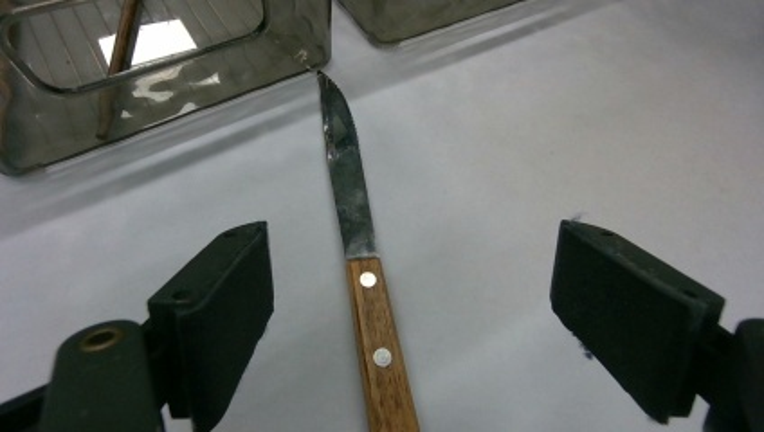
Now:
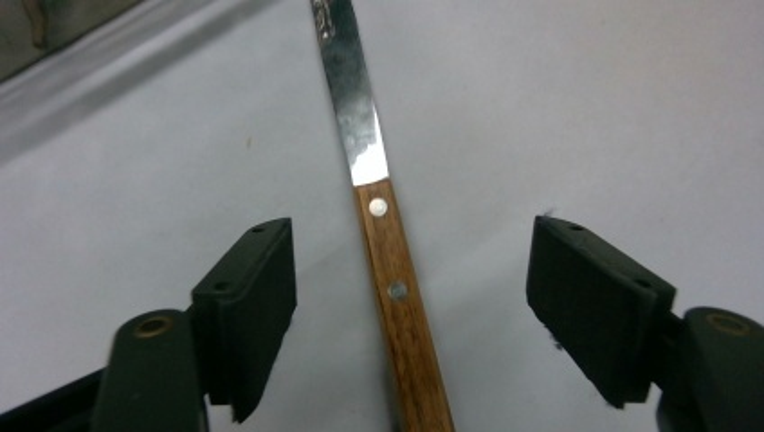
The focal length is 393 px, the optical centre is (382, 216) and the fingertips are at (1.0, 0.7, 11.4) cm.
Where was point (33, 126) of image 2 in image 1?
[71, 198]
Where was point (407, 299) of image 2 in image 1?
[392, 366]
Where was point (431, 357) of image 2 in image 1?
[413, 424]
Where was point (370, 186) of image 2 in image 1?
[361, 261]
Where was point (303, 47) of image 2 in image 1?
[313, 154]
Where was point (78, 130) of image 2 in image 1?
[110, 203]
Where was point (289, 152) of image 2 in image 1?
[291, 231]
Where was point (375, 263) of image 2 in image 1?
[363, 330]
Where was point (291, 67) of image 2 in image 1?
[301, 167]
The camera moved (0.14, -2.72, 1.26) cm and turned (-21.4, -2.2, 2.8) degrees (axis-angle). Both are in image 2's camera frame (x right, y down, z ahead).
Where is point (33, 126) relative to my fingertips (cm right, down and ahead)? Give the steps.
In image 1: (71, 198)
Lens distortion: small
With the camera's turn undone = (71, 198) rotated by (21.4, 2.2, -2.8) degrees = (66, 61)
Parallax in y = 61 - 126 = -65 px
Pixels from centre = 61 - 216 = -155 px
Depth = (focal length * move down - pixels from centre * move ahead) / parallax = (393 * (-2.72) - (-155) * 1.26) / (-65) = (-1068.96 - (-195.3)) / (-65) = -873.66 / (-65) = 13.4 cm
Right of the camera = (x - centre x) * depth / focal length = (33 - 382) * 13.4 / 393 = -11.9 cm
Down from the camera = (y - centre y) * depth / focal length = (126 - 216) * 13.4 / 393 = -3.1 cm
Offset = (right, down, depth) - fingertips = (-11.9, -3.1, 13.4) - (1.0, 0.7, 11.4) = (-12.9, -3.8, 2.0) cm
Between the fingers? no
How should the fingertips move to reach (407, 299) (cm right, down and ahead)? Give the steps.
In image 1: (392, 366)
Lens distortion: small
With the camera's turn undone = (392, 366) rotated by (21.4, 2.2, -2.8) degrees = (410, 212)
Parallax in y = 212 - 299 = -87 px
Pixels from centre = 212 - 216 = -4 px
Depth = (focal length * move down - pixels from centre * move ahead) / parallax = (393 * (-2.72) - (-4) * 1.26) / (-87) = (-1068.96 - (-5.04)) / (-87) = -1063.92 / (-87) = 12.2 cm
Right of the camera = (x - centre x) * depth / focal length = (407 - 382) * 12.2 / 393 = 0.8 cm
Down from the camera = (y - centre y) * depth / focal length = (299 - 216) * 12.2 / 393 = 2.6 cm
Offset = (right, down, depth) - fingertips = (0.8, 2.6, 12.2) - (1.0, 0.7, 11.4) = (-0.2, 1.9, 0.8) cm
Between the fingers? no
